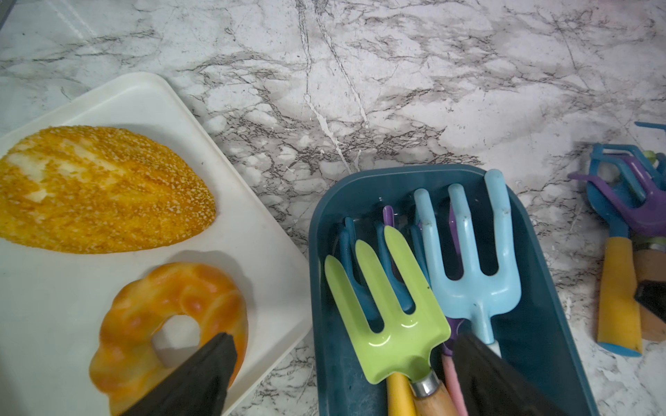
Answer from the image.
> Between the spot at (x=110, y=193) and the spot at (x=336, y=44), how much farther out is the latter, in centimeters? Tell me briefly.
About 13 centimetres further away.
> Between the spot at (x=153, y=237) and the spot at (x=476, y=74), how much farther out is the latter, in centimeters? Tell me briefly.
About 11 centimetres further away.
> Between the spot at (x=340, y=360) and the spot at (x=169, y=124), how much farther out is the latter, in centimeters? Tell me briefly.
About 5 centimetres further away.
